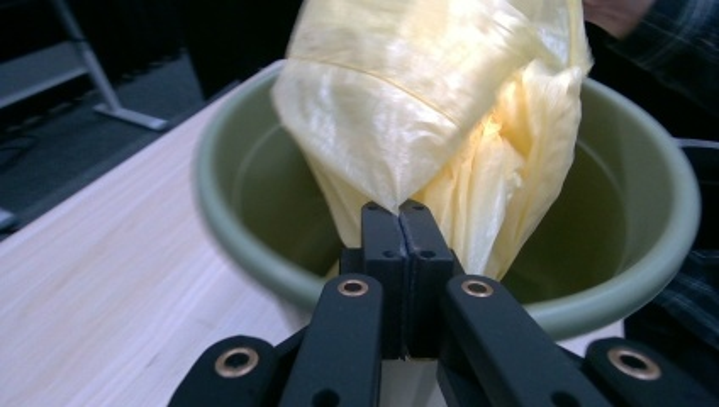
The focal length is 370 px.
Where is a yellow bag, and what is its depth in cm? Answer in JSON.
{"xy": [426, 90], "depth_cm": 12.1}
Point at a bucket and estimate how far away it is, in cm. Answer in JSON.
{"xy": [601, 258], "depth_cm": 19.3}
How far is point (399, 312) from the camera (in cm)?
8.1
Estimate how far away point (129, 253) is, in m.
0.384
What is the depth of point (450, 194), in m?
0.120
